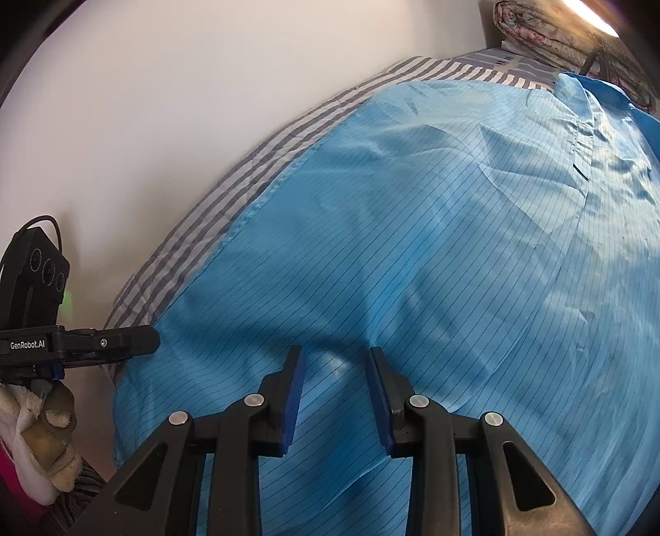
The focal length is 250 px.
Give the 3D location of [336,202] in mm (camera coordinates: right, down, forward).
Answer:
(3, -59, 178)

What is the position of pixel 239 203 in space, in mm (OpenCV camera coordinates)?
(-92, -80, 234)

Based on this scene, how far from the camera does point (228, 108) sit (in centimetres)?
21.8

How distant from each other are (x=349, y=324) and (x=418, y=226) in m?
0.072

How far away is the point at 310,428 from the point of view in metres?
0.113

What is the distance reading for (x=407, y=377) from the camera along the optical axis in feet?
0.381

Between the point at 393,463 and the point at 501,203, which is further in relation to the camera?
the point at 501,203

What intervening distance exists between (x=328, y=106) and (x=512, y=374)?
0.364 meters

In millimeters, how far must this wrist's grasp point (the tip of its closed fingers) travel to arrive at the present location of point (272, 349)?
36

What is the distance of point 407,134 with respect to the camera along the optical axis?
196 millimetres

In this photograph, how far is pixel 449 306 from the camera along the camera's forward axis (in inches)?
4.89

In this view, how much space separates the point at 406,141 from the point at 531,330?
179 millimetres

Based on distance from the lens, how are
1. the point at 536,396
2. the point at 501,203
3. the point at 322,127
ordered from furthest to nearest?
the point at 322,127, the point at 501,203, the point at 536,396

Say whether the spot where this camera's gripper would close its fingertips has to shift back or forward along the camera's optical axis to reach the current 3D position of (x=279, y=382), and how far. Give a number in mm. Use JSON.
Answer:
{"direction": "back", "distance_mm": 41}

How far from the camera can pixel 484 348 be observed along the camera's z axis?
11.1 centimetres

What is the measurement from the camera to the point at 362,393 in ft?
0.383

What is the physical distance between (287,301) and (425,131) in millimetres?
190

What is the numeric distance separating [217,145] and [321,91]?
0.544ft

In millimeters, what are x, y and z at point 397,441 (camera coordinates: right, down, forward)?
(20, 48, 64)

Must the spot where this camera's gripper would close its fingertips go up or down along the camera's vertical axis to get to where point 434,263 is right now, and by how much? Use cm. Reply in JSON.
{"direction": "up", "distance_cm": 4.8}

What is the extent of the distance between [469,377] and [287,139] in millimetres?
299

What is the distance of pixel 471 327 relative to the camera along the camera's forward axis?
0.383 ft

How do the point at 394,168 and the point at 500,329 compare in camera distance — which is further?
the point at 394,168

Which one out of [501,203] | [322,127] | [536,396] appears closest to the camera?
[536,396]

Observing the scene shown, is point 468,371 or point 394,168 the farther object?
point 394,168

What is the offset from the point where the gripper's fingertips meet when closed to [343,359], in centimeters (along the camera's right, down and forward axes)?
(0.5, 0.3, -0.2)

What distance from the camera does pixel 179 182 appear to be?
0.229m
